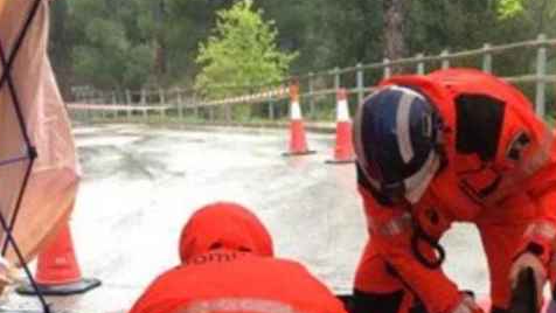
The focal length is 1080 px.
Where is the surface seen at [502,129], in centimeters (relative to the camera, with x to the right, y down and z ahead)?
(62, -8, 302)

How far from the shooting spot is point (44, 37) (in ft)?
15.8

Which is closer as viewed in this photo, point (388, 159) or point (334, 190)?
point (388, 159)

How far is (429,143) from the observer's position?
2.80 metres

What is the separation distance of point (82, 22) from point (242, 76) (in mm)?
10418

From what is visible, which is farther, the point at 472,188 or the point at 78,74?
the point at 78,74

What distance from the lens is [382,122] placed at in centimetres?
276

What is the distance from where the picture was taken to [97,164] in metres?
14.0

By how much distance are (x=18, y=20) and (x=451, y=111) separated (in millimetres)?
2462

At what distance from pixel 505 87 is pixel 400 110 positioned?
53 centimetres

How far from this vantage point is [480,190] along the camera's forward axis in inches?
128

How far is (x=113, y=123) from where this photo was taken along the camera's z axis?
28.9 m

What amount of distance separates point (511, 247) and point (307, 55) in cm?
2640

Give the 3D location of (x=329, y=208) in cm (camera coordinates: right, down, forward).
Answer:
(42, 42, 873)

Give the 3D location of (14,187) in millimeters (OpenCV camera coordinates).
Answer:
(-1223, 144, 4984)

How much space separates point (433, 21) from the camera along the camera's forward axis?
74.9 feet

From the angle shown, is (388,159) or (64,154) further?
(64,154)

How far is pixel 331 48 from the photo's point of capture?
2582cm

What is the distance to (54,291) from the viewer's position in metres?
5.73

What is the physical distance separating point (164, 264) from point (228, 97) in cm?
2161

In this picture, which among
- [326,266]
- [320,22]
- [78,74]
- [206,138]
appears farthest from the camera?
[78,74]

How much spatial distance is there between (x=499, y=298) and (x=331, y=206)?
17.6ft

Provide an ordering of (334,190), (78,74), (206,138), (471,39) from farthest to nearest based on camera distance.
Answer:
(78,74)
(471,39)
(206,138)
(334,190)
